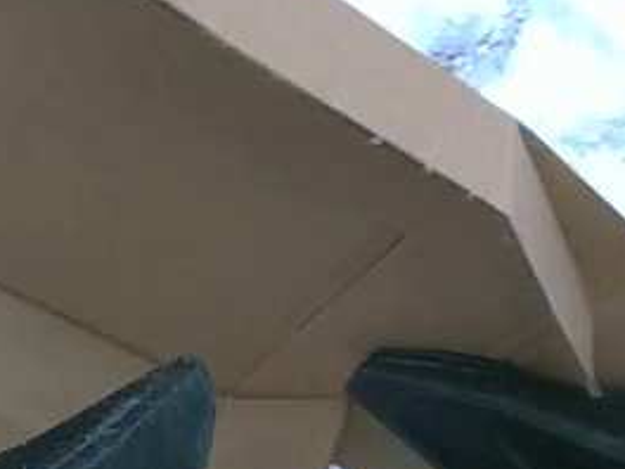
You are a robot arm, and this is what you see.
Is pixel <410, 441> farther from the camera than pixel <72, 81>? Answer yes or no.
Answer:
yes
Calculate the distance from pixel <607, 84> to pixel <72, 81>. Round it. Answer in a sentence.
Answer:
My estimate is 11in.
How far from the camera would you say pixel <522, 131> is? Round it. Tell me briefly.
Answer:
Roughly 7in from the viewpoint.
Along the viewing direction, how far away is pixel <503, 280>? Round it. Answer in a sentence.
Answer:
That's 7in.
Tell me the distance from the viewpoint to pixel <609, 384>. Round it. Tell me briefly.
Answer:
7in or so.
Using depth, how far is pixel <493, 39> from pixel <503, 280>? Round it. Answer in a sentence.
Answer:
I get 8in.
